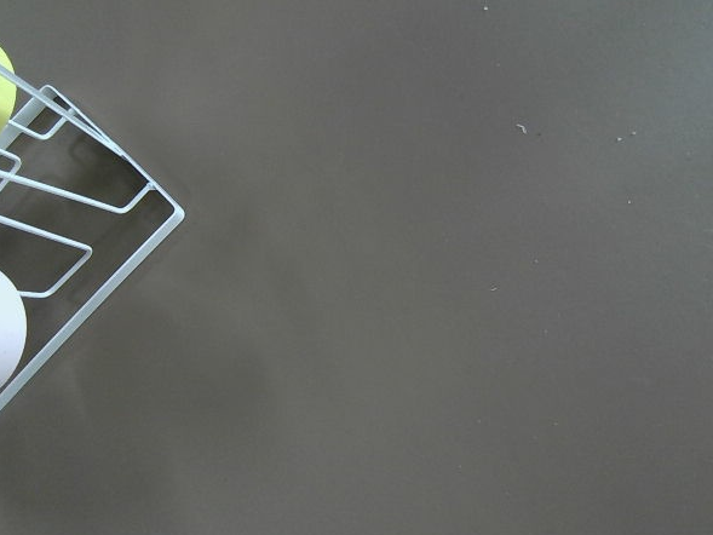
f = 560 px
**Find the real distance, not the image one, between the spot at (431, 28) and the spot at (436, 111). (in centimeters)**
6.0 cm

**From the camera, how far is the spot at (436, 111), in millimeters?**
377 mm

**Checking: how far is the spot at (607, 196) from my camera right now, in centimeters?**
36.2 cm

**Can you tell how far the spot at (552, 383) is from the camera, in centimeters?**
35.0 cm

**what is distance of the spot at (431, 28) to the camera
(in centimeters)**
38.4 cm

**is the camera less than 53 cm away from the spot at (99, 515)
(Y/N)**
Y

